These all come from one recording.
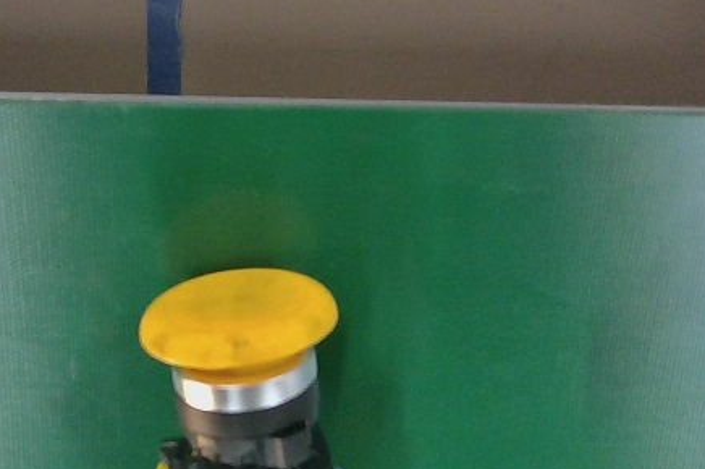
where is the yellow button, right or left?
left
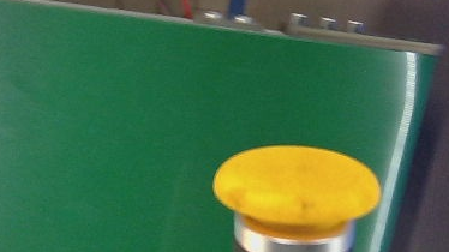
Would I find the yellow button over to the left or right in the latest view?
right
